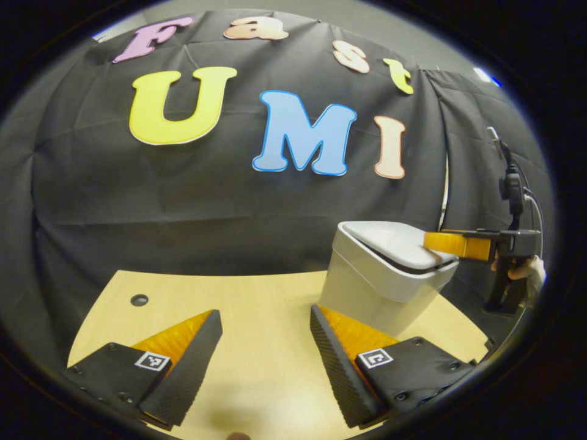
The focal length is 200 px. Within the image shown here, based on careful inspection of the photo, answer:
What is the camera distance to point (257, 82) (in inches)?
19.53

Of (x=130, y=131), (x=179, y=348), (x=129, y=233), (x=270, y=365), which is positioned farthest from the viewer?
(x=129, y=233)

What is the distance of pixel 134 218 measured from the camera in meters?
0.485

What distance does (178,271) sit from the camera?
0.594 metres

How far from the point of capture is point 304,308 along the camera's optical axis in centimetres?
50.9

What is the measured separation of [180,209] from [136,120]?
38.2 centimetres

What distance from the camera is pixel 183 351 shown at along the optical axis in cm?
6.5

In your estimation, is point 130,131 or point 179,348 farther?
point 130,131

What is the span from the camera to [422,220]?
36.17 inches

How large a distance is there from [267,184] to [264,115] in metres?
0.267

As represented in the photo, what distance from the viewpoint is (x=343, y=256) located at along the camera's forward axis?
35.6 cm

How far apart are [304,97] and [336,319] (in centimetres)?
72.6

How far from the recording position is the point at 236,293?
0.523m

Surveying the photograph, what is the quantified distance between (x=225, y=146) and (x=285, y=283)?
535 mm

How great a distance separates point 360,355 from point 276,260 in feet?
2.198

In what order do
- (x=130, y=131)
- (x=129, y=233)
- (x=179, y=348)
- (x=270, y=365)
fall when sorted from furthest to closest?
(x=129, y=233), (x=130, y=131), (x=270, y=365), (x=179, y=348)

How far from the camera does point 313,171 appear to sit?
667 mm

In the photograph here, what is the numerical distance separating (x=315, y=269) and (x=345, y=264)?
18.74 inches

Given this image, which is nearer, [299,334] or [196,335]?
[196,335]

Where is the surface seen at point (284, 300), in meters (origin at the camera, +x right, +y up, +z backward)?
(-0.020, -0.268, -0.532)

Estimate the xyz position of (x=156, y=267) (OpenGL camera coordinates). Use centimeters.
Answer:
(-48.4, -19.2, -55.7)

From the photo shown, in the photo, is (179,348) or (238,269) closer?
(179,348)

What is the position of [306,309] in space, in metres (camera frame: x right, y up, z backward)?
(0.045, -0.286, -0.503)
